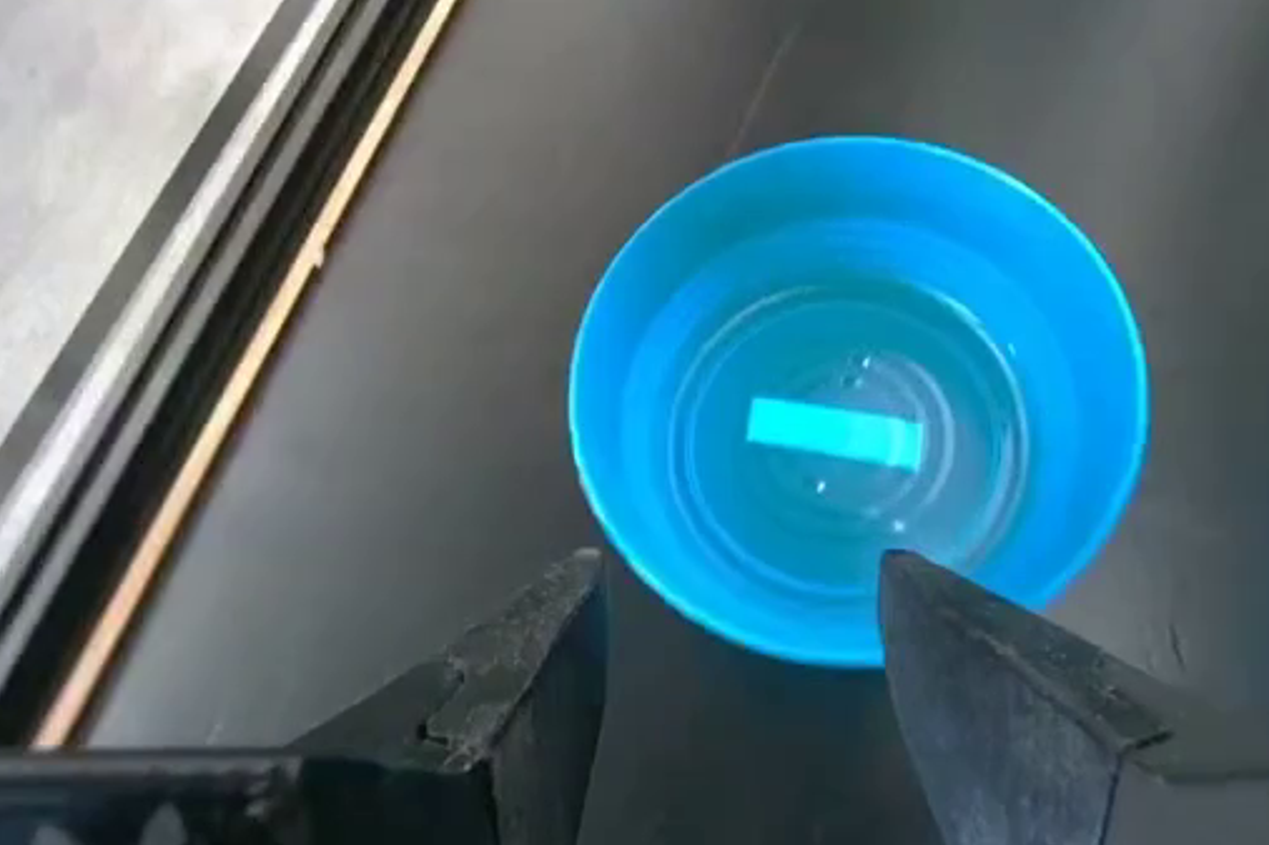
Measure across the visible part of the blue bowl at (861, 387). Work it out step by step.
Actual size ≈ 11.6 cm
Edge pixels: (588, 492), (1121, 299)
Size in pixels = sqrt((1121 - 588)^2 + (492 - 299)^2) = 567 px
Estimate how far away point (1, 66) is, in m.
1.575
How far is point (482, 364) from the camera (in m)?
0.238
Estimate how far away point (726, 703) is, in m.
0.197
